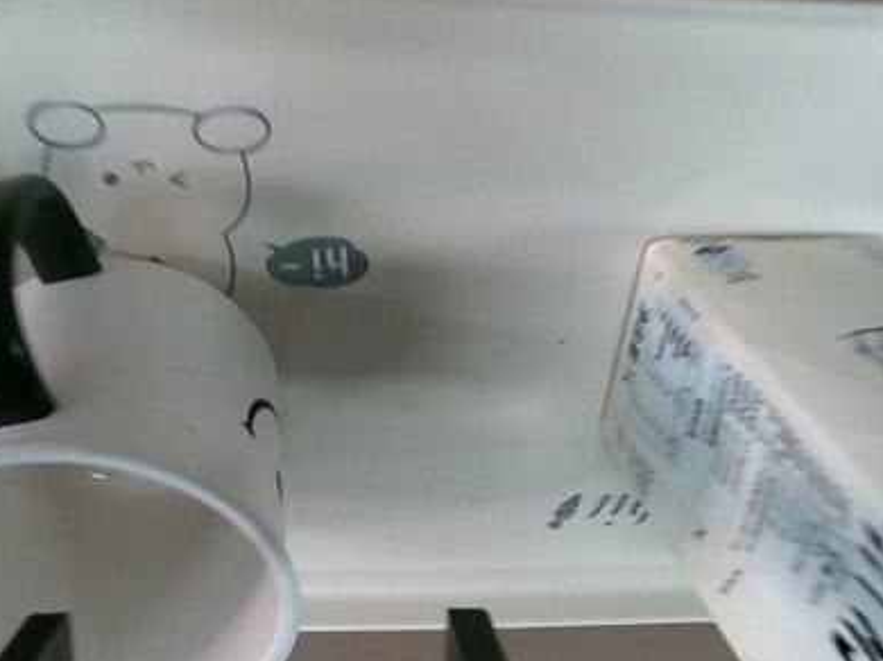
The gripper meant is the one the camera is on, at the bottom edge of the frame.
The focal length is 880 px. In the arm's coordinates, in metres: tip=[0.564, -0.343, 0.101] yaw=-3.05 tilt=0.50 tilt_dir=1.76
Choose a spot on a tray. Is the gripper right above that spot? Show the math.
Tray: at (429, 173)
Spot straight below the gripper: (260, 475)
Error right in the image ≈ 0.047 m
Error up in the image ≈ 0.047 m
Image right, in the arm's axes = (cos(yaw), sin(yaw)) = (cos(-3.05), sin(-3.05)) = (-0.996, -0.091)
Image up, in the arm's axes = (-sin(yaw), cos(yaw)) = (0.091, -0.996)
Move = error right · image right + error up · image up = 0.047 · (-0.996, -0.091) + 0.047 · (0.091, -0.996) = (-0.043, -0.051) m
Target = tip + move = (0.564, -0.343) + (-0.043, -0.051) = (0.521, -0.394) m
Length of the move = √((-0.043)² + (-0.051)²) = 0.067 m
Lined up (within 0.02 m)? 0.067 ≥ 0.02, so no
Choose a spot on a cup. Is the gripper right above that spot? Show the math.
Cup: at (136, 422)
Spot straight below the gripper: (260, 475)
Error right in the image ≈ -0.024 m
Error up in the image ≈ 0.027 m
Image right, in the arm's axes = (cos(yaw), sin(yaw)) = (cos(-3.05), sin(-3.05)) = (-0.996, -0.091)
Image up, in the arm's axes = (-sin(yaw), cos(yaw)) = (0.091, -0.996)
Move = error right · image right + error up · image up = -0.024 · (-0.996, -0.091) + 0.027 · (0.091, -0.996) = (0.026, -0.025) m
Target = tip + move = (0.564, -0.343) + (0.026, -0.025) = (0.590, -0.368) m
Length of the move = √(0.026² + (-0.025)²) = 0.036 m
Lined up (within 0.02 m)? 0.036 ≥ 0.02, so no
